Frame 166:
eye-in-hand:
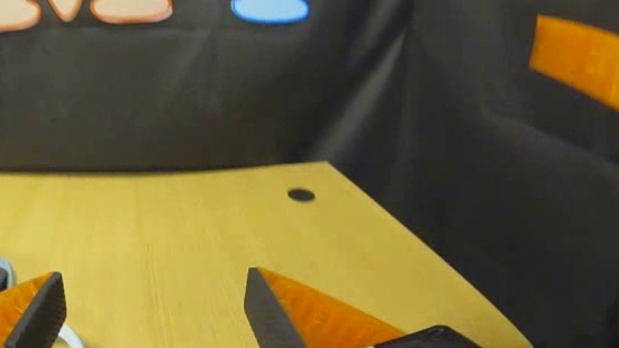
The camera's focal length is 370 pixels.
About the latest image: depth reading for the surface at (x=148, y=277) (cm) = 39.3
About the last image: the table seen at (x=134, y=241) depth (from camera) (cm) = 44.7
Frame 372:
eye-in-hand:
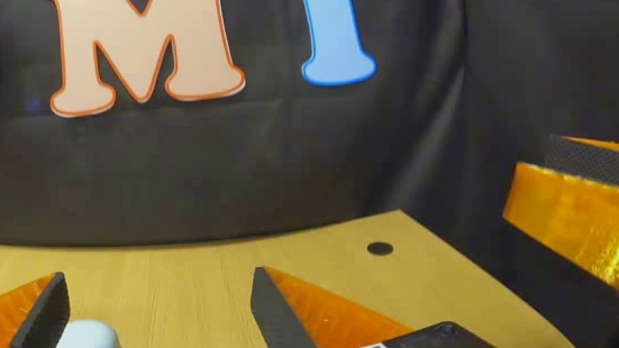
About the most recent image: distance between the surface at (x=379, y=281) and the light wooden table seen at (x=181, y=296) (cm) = 32.2
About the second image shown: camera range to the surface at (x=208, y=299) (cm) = 51.7
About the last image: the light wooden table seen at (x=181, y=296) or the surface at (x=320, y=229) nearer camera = light wooden table seen at (x=181, y=296)
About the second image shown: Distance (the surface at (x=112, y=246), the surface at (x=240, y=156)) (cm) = 32.6
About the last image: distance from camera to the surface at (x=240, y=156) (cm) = 63.6
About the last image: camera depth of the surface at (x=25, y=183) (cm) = 50.3
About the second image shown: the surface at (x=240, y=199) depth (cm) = 67.5
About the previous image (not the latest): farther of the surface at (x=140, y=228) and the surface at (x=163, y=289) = surface at (x=140, y=228)
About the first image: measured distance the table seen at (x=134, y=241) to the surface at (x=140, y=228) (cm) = 3.5
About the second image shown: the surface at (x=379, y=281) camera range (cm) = 58.6
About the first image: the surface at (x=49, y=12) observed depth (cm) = 40.5
